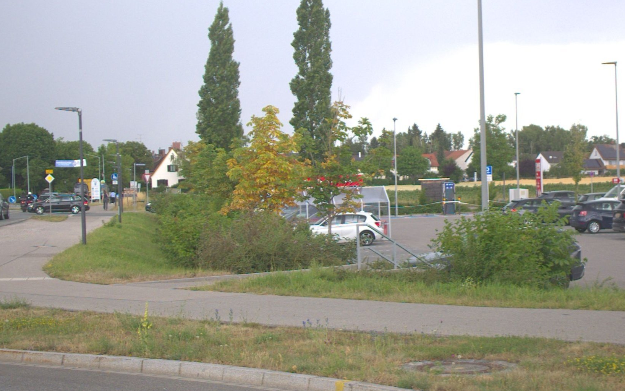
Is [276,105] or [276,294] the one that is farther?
[276,105]

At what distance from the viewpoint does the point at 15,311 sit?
1750 cm

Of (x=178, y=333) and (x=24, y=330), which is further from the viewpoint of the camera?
(x=24, y=330)

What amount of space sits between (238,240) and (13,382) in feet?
50.6

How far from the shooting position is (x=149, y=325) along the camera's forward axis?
1434 centimetres

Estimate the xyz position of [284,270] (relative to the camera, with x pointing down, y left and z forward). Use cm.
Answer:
(118, 45, 2061)

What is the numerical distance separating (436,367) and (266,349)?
6.30ft

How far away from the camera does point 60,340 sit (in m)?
13.6

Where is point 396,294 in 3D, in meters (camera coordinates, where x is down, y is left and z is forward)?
(1.37, -1.17, 18.34)

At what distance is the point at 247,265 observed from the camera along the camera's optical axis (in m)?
25.0

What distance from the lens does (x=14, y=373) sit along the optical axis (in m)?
12.1

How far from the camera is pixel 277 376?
1070cm

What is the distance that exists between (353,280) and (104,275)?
5.05 m

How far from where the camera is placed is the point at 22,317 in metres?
16.5

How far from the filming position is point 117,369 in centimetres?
1207

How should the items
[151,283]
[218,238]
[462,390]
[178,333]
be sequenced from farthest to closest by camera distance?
[218,238], [151,283], [178,333], [462,390]

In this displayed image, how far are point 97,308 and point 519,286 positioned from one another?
18.8 feet

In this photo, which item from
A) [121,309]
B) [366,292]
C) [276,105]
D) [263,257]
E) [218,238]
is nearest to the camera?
[121,309]

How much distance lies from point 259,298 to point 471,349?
22.6 feet

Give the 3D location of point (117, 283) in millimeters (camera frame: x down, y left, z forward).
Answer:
(1535, 3419, 22914)

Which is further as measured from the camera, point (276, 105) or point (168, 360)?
point (276, 105)

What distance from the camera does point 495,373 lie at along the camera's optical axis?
432 inches

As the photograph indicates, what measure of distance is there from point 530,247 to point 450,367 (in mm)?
11190
